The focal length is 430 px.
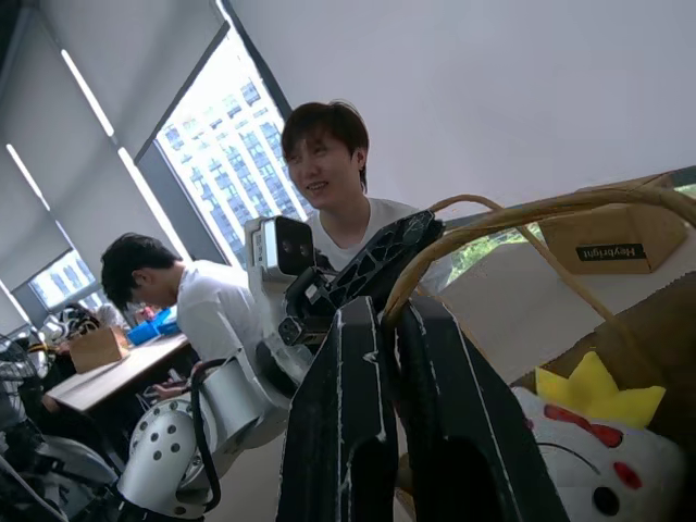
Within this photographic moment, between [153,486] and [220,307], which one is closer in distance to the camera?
[153,486]

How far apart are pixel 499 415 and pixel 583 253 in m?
0.58

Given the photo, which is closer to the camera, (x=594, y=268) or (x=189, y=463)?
(x=189, y=463)

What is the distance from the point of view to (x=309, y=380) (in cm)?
7.1

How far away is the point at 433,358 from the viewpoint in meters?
0.07

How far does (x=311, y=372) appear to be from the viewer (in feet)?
0.24

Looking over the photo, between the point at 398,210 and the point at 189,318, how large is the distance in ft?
1.89

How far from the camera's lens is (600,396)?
0.23 meters

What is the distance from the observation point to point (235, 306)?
3.556 ft

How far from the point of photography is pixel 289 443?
6.2 cm

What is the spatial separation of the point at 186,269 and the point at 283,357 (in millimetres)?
1003

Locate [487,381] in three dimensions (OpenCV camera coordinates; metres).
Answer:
(0.023, 0.019, 0.067)

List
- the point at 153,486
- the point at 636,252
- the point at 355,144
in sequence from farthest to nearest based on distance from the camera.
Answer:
1. the point at 355,144
2. the point at 636,252
3. the point at 153,486

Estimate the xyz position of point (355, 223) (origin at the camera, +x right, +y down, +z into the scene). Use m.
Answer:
(0.030, -0.080, 0.917)

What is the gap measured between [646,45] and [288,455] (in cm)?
93.1

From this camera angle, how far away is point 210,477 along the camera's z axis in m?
0.28

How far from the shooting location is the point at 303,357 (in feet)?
0.84

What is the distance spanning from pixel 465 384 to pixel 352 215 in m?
0.85

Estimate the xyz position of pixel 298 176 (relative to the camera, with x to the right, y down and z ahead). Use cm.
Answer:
(-8.6, -17.2, 87.6)

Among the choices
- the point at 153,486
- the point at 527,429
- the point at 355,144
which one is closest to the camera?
the point at 527,429

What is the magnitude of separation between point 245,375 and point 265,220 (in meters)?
0.10

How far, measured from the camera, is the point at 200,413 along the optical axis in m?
0.29

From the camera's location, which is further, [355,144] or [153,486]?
[355,144]
